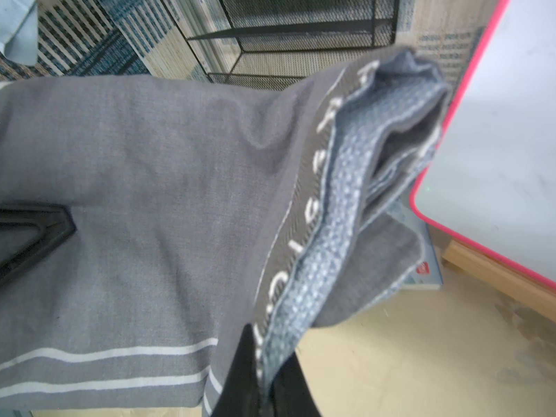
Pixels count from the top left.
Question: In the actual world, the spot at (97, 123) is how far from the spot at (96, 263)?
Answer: around 0.079 m

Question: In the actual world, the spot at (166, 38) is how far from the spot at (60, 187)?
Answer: around 0.496 m

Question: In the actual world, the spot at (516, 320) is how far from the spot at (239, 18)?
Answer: around 0.628 m

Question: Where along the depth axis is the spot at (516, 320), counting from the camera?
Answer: around 0.269 m

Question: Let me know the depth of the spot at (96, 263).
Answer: around 0.139 m

